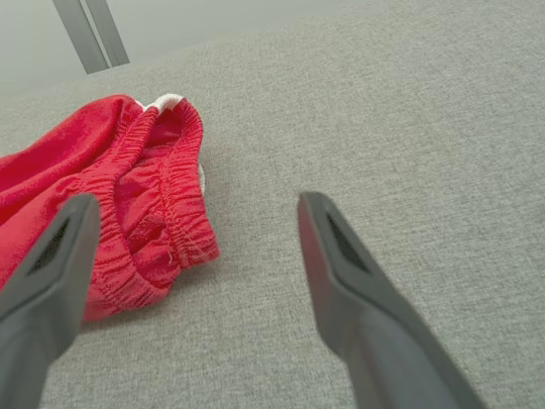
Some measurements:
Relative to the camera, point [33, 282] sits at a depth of 0.078 meters.
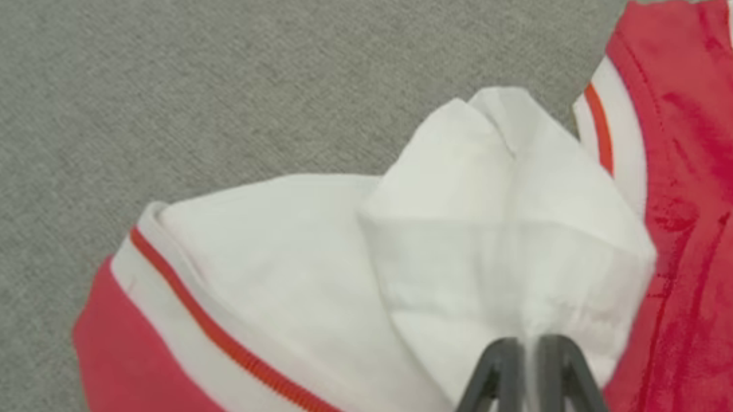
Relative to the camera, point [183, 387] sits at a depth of 0.145 meters.
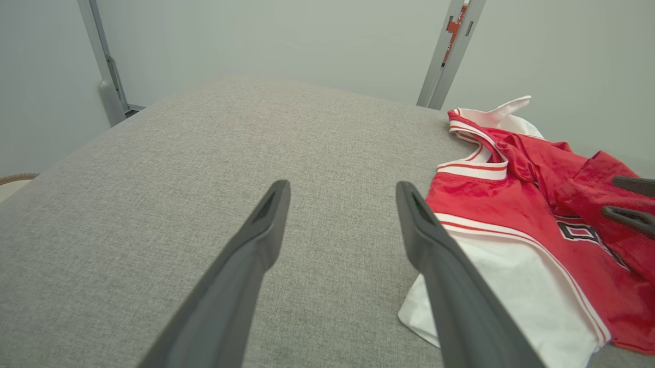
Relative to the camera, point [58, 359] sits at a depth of 0.148 meters.
